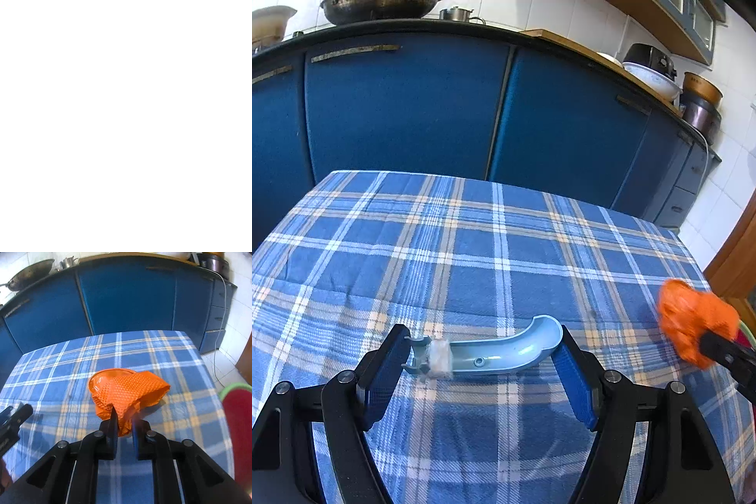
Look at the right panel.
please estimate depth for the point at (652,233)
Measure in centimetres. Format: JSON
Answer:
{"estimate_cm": 31.2}
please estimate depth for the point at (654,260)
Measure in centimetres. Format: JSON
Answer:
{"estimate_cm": 26.2}
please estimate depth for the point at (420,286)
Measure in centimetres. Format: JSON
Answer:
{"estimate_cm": 16.3}
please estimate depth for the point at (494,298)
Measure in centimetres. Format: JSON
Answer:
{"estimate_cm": 17.0}
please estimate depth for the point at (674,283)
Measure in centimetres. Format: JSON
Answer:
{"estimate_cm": 16.1}
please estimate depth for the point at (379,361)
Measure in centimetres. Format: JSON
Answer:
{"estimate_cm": 7.5}
